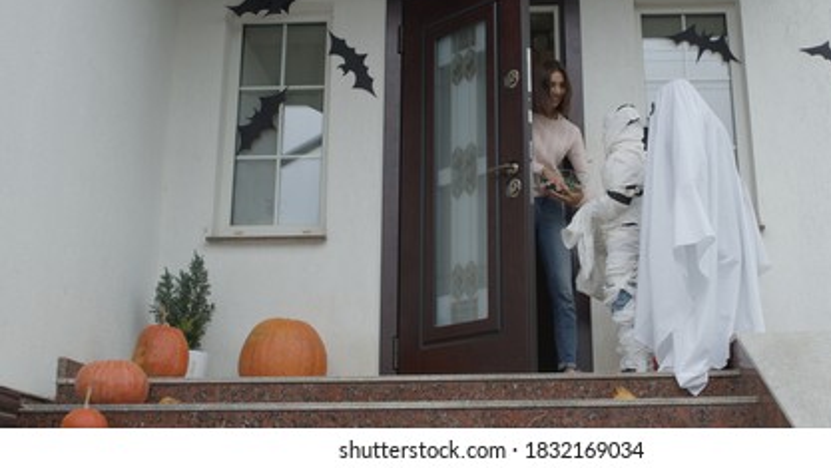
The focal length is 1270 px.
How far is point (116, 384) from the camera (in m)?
4.969
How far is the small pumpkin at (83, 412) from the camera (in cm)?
443.0
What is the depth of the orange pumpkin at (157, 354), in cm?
589.1
